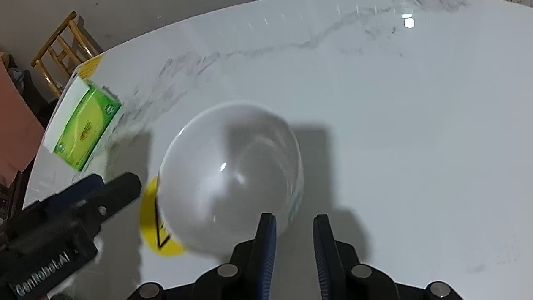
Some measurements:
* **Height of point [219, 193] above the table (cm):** 2.3
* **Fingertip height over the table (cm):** 7.7
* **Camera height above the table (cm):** 20.5
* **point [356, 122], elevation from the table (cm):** 0.0
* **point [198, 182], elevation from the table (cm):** 3.6
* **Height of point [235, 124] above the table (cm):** 4.8
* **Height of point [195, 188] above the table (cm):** 3.7
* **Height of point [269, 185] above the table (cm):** 1.7
